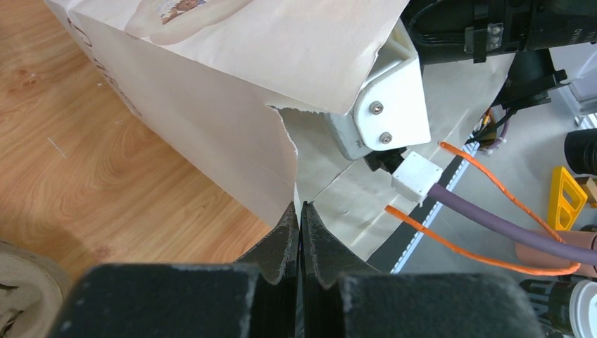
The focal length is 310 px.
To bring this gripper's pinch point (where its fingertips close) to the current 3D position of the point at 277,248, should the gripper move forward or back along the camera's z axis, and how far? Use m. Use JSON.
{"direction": "back", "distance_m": 0.061}

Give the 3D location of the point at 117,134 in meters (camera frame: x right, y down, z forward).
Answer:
(-0.182, -0.036, 0.296)

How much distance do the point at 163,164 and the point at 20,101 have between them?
129 mm

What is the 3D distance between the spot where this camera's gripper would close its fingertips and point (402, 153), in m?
0.058

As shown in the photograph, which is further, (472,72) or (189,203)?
(189,203)

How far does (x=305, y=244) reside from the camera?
0.094m

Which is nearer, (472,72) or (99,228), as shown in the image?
(472,72)

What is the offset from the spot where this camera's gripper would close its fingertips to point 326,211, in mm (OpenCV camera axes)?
(17, 10, 59)

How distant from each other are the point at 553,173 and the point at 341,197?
0.595 metres

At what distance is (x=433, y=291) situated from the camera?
0.033m

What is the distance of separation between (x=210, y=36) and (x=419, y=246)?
0.405 m

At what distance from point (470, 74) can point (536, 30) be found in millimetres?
78

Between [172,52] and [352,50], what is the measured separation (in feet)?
0.259

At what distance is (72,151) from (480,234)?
0.552 meters

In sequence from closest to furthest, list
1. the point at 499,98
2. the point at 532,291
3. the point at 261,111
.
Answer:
the point at 261,111, the point at 499,98, the point at 532,291

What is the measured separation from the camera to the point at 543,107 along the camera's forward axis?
603mm

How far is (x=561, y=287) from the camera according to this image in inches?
17.02

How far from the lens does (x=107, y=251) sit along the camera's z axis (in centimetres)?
28.1

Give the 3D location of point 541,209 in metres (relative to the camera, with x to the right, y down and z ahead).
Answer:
(0.440, 0.070, 0.558)

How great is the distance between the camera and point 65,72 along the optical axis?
0.932 ft

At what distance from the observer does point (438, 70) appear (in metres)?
0.233

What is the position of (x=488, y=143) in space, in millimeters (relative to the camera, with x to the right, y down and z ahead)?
(312, -48, 512)

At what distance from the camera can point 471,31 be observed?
16.0 centimetres

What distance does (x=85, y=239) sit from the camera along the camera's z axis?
27.5 centimetres

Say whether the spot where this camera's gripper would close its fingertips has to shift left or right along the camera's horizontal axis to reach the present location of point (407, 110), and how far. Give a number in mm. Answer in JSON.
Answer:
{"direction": "right", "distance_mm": 47}

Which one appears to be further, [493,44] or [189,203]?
[189,203]

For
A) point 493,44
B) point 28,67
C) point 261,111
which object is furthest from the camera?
point 28,67
